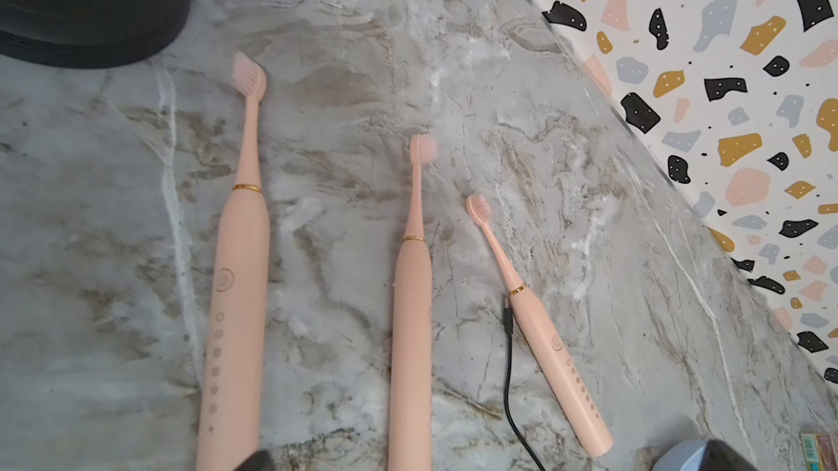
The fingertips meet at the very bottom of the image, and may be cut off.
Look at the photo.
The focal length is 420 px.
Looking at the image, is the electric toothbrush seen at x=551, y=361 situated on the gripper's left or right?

Right.

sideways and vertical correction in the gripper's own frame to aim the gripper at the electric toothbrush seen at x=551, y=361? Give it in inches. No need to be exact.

Right by 2 inches, then down by 5 inches.

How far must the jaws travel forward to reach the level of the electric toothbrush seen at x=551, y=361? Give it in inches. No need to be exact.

Approximately 7 inches.

